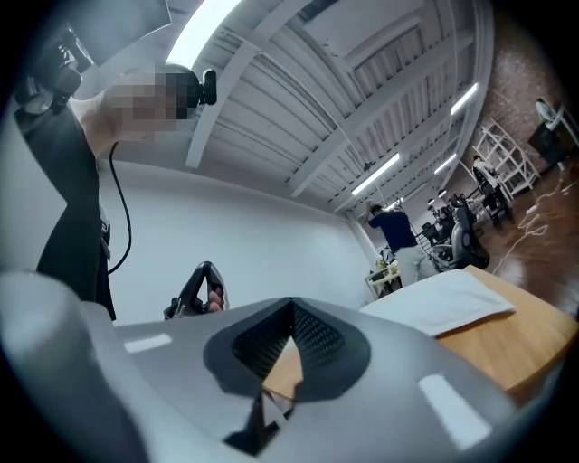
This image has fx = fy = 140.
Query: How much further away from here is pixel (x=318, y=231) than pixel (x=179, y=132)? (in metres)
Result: 1.6 m more distance.
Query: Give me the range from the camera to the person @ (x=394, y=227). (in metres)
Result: 1.5 m or so.
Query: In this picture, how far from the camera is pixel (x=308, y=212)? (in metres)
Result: I'd say 2.9 m.
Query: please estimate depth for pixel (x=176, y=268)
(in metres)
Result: 0.9 m.
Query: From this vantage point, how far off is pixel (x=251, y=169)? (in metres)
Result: Close to 2.0 m.
